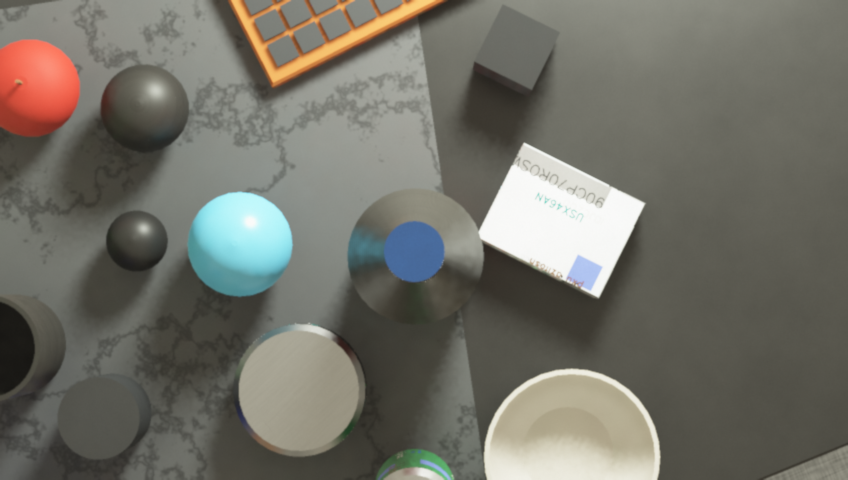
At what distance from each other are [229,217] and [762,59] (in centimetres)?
36.9

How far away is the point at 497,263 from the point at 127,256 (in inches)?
9.51

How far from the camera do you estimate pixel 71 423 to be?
113.6 centimetres

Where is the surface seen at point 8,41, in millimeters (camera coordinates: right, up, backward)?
(-276, 132, -1194)

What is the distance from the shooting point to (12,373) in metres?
1.18

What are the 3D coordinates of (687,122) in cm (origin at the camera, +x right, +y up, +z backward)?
(17.5, 7.8, -119.4)

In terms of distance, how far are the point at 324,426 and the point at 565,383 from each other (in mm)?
159

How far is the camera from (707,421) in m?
1.19

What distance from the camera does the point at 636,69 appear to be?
119.5 centimetres

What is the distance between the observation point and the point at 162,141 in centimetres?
115.2

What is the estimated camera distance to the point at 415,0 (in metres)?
1.18

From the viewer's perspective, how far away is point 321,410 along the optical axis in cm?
115.1

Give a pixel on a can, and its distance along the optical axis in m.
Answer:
(299,389), 1.152 m

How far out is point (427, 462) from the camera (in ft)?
3.61

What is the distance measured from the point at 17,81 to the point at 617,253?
15.58 inches

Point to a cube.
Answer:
(515, 50)
